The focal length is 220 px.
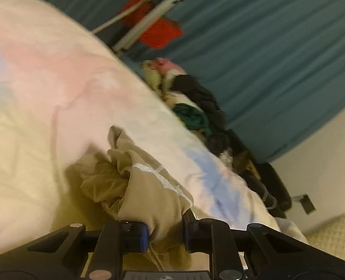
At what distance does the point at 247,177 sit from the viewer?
131.5 centimetres

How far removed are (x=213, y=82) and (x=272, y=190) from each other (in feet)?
3.42

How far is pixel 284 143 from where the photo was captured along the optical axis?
6.743ft

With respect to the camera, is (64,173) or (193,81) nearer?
(64,173)

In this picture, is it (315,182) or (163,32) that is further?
(315,182)

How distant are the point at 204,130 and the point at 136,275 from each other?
1354 mm

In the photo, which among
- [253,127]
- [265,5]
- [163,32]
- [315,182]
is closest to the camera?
[163,32]

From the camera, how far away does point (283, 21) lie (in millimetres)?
1424

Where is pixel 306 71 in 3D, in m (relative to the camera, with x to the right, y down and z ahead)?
(1.186, -0.630, 1.642)

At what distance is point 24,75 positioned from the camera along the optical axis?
234 mm

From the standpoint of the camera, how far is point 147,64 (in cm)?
138.4

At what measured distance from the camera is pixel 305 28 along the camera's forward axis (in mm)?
1430

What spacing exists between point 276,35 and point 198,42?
0.64 m

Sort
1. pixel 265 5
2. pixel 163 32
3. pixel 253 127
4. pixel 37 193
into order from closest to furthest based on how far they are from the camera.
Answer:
pixel 37 193 → pixel 163 32 → pixel 265 5 → pixel 253 127

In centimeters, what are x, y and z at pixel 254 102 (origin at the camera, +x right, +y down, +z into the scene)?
(70.7, -33.0, 182.2)

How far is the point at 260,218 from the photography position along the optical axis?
675 millimetres

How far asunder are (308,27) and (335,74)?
54.6 centimetres

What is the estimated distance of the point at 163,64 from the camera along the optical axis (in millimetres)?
1352

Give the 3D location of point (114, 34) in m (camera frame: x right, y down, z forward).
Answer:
(-0.348, -0.648, 1.215)

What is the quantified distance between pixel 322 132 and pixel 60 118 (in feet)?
7.65

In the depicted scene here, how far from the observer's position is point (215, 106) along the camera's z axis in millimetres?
1363

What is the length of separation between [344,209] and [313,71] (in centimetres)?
119.5
